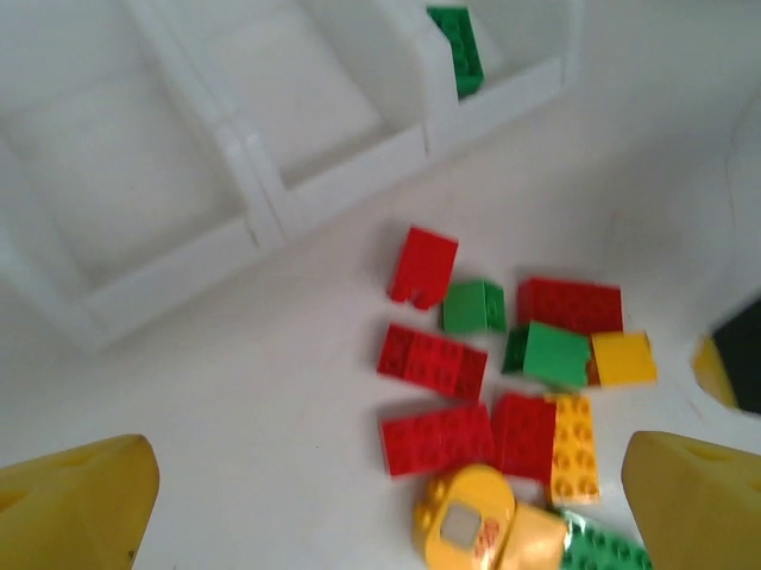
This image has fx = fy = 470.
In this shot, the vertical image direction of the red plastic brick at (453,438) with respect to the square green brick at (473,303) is down.
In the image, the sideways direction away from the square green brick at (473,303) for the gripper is left.
